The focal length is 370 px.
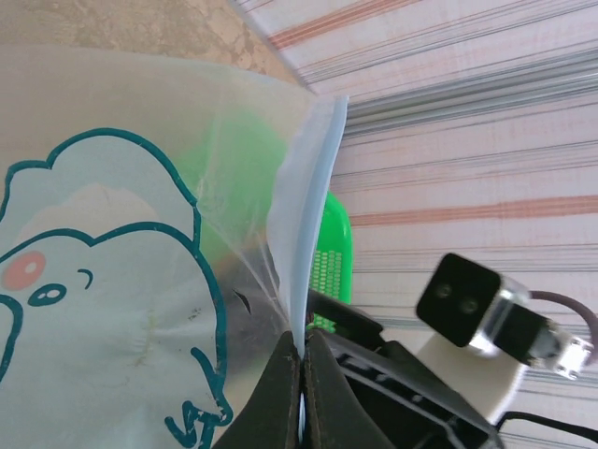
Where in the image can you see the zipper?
[306, 235]

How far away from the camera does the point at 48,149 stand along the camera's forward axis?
0.288 meters

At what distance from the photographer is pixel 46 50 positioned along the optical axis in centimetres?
30.2

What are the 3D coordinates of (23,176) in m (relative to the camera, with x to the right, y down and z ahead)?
(-0.206, -0.035, 0.273)

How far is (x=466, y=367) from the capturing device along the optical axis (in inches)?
7.10

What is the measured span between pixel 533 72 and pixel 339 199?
0.467 metres

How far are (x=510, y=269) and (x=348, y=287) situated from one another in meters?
0.330

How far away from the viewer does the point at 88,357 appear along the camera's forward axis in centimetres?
23.7

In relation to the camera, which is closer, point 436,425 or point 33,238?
point 436,425

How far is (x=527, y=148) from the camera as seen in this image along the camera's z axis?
0.713 metres

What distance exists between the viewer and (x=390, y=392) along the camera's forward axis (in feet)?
0.432

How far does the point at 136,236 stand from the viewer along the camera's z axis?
0.279 m

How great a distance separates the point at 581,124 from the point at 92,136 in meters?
0.810

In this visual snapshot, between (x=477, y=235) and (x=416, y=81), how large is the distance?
34.4 cm

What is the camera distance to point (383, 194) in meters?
0.834

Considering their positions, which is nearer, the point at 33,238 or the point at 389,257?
the point at 33,238

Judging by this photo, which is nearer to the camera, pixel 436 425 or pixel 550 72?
pixel 436 425

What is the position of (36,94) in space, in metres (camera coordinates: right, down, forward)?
(-0.209, -0.103, 0.291)
